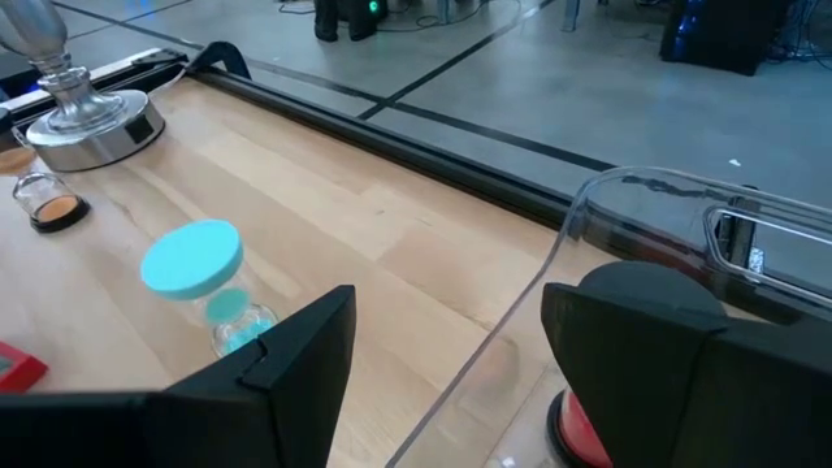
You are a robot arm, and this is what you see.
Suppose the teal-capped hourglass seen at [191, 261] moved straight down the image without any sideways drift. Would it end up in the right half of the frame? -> no
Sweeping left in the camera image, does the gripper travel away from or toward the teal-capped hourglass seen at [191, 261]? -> toward
